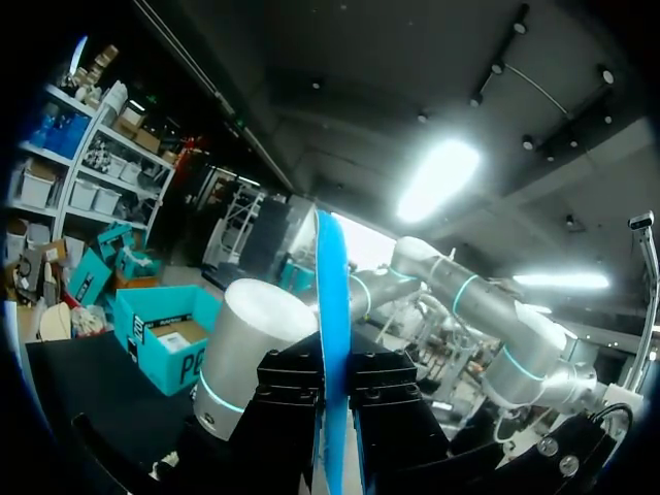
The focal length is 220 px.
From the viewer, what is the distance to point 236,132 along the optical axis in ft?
11.22

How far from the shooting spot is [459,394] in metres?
2.67

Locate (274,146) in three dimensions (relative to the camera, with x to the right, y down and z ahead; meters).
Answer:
(-1.329, -2.320, 4.166)

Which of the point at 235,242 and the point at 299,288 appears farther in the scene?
the point at 235,242

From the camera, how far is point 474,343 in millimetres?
1508

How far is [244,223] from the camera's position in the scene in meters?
4.22

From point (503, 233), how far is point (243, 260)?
13.743 ft

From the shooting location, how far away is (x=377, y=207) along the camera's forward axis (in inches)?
232.17

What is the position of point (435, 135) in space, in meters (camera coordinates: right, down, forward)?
(1.240, -1.485, 2.227)

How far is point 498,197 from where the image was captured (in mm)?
2295

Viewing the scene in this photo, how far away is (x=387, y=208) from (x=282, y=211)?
13.823 feet

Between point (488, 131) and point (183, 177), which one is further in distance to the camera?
point (183, 177)

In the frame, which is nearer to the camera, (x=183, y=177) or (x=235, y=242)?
(x=183, y=177)

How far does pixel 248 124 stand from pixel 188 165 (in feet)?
5.54

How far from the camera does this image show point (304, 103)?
281.8 centimetres

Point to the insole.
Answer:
[332,279]

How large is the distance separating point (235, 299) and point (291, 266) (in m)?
2.00

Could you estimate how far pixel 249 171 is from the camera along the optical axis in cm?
465.7
